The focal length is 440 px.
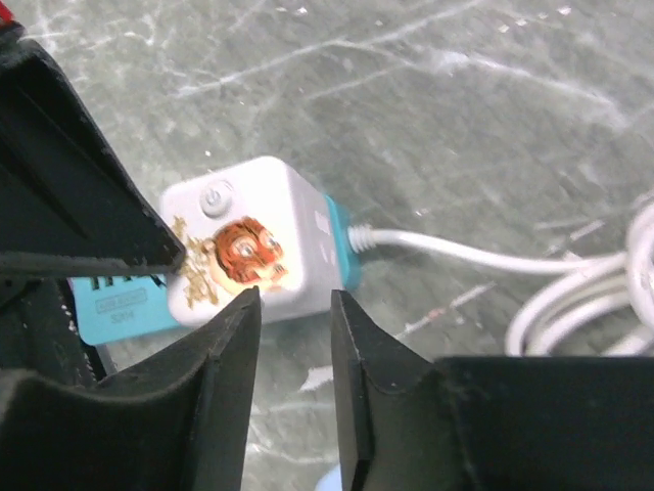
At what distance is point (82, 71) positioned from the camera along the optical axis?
0.996 feet

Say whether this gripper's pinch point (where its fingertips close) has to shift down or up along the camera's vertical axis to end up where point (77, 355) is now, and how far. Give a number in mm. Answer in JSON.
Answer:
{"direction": "down", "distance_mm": 52}

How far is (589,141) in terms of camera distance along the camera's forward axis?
22.0cm

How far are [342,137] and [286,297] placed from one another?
0.127m

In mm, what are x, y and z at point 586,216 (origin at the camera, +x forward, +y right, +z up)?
(217, 125, 14)

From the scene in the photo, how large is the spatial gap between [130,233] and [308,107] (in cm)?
14.5

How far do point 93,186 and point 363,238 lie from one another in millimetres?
127

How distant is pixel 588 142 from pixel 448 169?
0.221 feet

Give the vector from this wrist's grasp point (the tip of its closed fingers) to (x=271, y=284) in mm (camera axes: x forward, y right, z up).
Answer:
(5, -9, 4)

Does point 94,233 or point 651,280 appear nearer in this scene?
point 94,233

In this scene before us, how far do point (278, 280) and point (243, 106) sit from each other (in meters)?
0.154

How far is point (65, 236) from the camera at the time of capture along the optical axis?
0.132m

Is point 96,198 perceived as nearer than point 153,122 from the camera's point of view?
Yes

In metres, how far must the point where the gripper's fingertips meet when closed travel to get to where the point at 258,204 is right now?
0.038

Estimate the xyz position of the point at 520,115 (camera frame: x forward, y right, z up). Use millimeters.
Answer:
(229, 99, 67)

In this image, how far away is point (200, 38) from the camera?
0.926 feet

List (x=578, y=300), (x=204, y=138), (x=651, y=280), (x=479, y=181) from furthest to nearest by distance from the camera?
(x=204, y=138) → (x=479, y=181) → (x=578, y=300) → (x=651, y=280)

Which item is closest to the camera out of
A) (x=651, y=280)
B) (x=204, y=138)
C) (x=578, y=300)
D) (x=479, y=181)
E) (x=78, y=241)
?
(x=78, y=241)

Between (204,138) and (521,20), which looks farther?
(204,138)

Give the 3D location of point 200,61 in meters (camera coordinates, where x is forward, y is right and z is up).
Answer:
(0.280, -0.081, 0.118)

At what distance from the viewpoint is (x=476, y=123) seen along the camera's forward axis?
234 millimetres

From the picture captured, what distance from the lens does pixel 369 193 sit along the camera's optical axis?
244 mm

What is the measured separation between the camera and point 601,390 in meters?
0.033

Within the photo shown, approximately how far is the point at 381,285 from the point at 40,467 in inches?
8.31

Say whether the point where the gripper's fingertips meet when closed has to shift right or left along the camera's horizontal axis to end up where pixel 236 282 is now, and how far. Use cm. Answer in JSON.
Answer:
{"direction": "left", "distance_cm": 2.2}

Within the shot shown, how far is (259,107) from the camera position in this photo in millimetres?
266

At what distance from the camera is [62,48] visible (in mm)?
311
